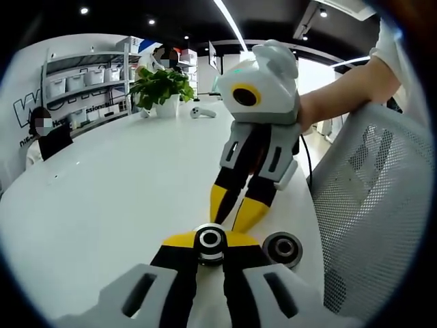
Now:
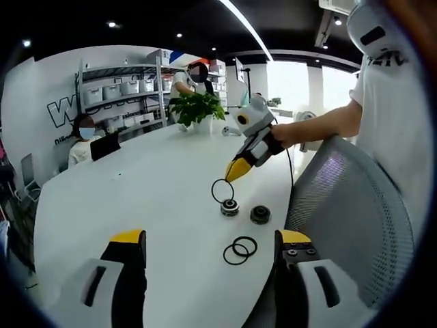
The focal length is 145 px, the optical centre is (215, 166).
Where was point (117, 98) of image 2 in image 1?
[80, 89]
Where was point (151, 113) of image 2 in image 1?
[117, 105]
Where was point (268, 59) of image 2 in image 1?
[242, 50]
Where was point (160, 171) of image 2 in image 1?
[99, 169]
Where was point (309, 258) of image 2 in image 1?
on the gripper
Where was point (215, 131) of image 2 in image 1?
[182, 114]
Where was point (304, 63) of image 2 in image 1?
hidden
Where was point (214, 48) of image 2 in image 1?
[186, 37]
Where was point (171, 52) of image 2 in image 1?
[142, 40]
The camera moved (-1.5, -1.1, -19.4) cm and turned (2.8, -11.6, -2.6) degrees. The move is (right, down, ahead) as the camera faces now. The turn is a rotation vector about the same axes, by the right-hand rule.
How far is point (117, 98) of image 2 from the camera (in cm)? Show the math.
In image 1: (80, 89)
Lens distortion: too large to triangulate
Estimated depth ≈ 162.6 cm
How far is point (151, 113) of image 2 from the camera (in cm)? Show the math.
In image 1: (117, 105)
Lens distortion: too large to triangulate
Estimated depth ≈ 256.3 cm
